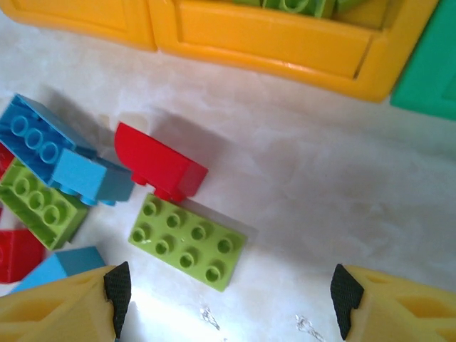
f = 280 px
To get the lime green brick at (190, 242) sliding away from the blue brick at (37, 137), which side of it do I hit, right or left, camera view?
left
From this camera angle, which side of the lime green brick at (190, 242) should you search to find the blue brick at (37, 137): right or left?
left
Discarding the one that sits higher in the picture, which of the lime green brick at (190, 242) or the blue brick at (37, 137) is kept?
the lime green brick
